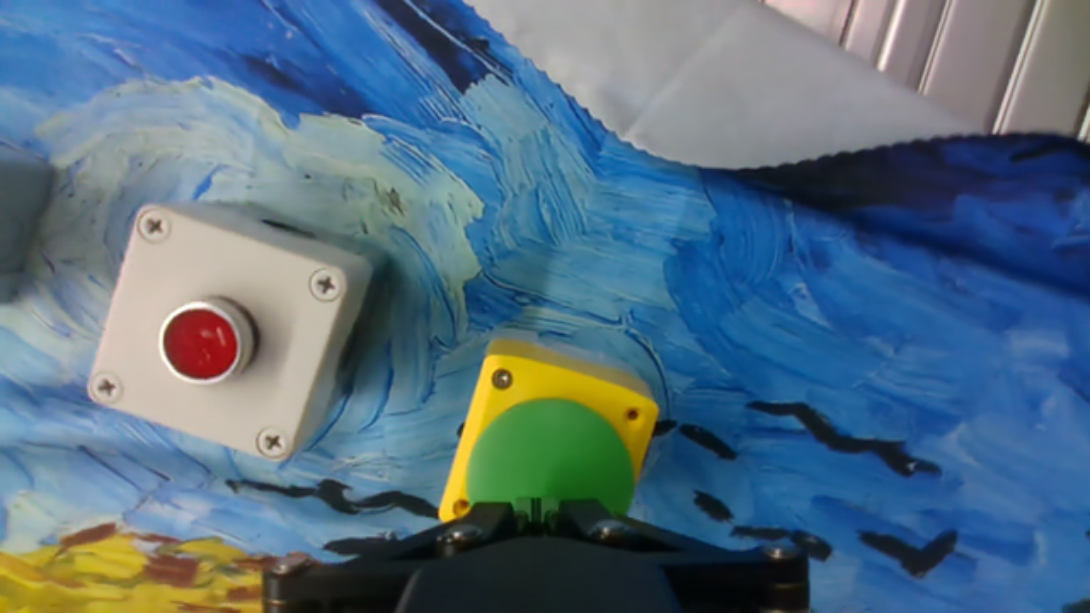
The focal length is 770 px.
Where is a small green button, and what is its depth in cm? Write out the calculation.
Location: (550, 453)
Endpoints: (474, 448), (628, 459)
Apparent span = √((628 - 474)² + (459 - 448)²) = 154 px
Actual span ≈ 5.4 cm
Distance from the camera = focal length × actual span / apparent span = 770 × 5.4 / 154 = 27.0 cm
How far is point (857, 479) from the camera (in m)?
0.362
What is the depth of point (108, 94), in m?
0.328
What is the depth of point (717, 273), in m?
0.345
